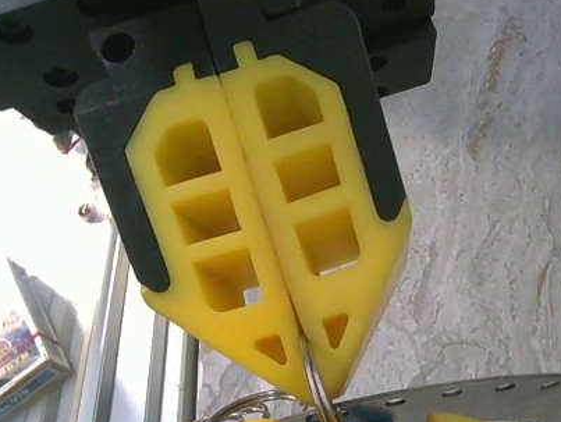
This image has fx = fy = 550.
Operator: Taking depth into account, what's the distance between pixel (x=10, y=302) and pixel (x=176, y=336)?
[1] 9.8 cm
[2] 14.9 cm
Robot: [1] 9.8 cm
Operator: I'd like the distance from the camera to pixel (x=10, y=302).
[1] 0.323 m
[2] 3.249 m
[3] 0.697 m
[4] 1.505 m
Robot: [1] 0.323 m
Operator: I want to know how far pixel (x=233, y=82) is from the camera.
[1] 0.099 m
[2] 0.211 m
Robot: [1] 0.099 m
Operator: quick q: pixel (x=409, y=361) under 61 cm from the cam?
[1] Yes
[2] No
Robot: [1] Yes
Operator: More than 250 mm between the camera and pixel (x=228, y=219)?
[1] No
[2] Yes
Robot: [1] No
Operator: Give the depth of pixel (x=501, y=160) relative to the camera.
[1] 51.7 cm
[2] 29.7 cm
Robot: [2] 29.7 cm
